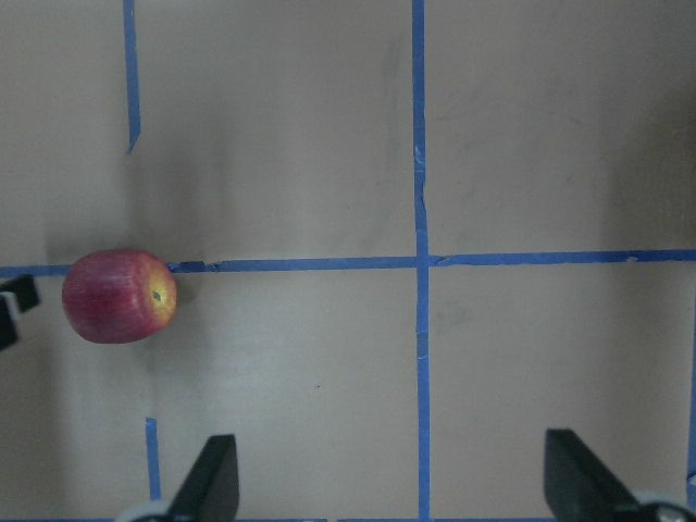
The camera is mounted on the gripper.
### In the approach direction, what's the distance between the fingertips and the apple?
Around 0.226m

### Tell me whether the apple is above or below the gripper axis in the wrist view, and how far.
Up: 0.008m

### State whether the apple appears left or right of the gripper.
Left

